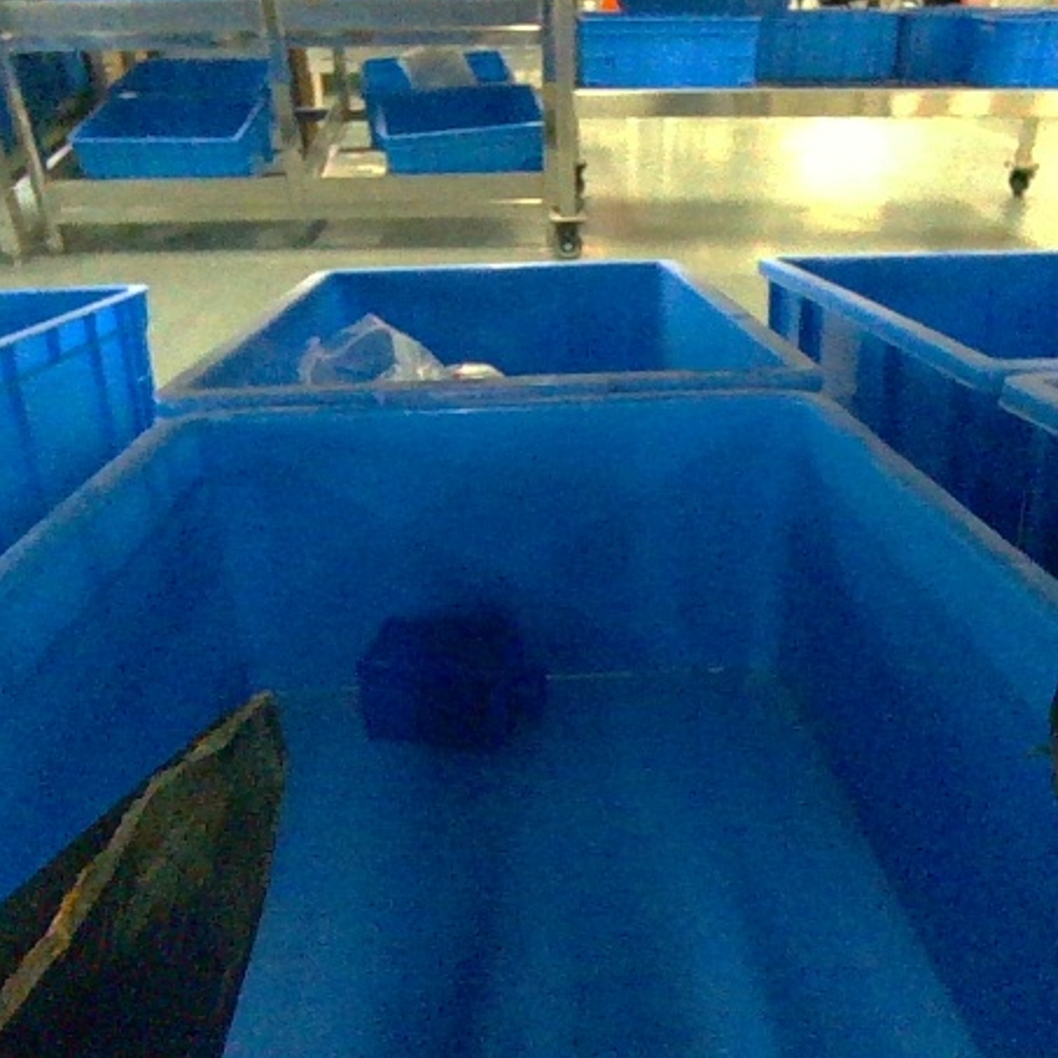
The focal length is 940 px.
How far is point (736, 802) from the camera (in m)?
0.423
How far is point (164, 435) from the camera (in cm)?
42.4
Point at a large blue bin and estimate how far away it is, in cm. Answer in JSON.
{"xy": [650, 332], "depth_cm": 92.5}
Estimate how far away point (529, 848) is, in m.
0.405
